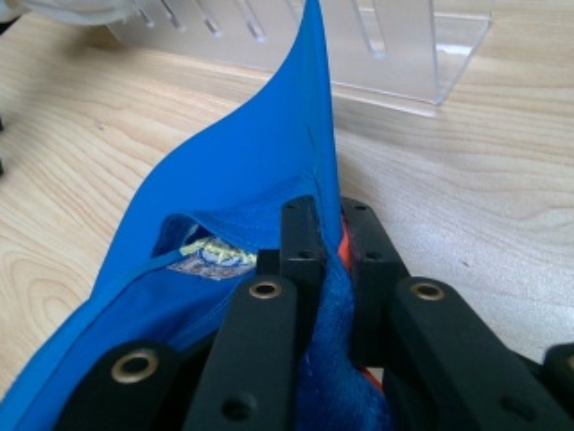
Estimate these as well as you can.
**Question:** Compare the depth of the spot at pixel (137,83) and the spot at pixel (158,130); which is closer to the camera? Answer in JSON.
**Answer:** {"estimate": "spot at pixel (158,130)"}

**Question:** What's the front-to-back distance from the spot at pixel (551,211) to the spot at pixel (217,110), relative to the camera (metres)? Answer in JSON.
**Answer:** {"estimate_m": 0.106}

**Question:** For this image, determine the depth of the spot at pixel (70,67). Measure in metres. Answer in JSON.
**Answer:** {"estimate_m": 0.370}

